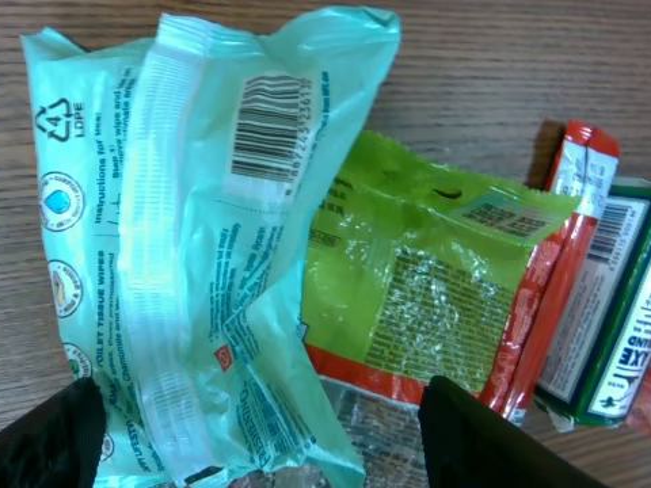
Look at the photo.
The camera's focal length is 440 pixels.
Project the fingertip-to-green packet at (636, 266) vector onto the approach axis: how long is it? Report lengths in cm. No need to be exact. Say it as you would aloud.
eight centimetres
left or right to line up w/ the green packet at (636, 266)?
right
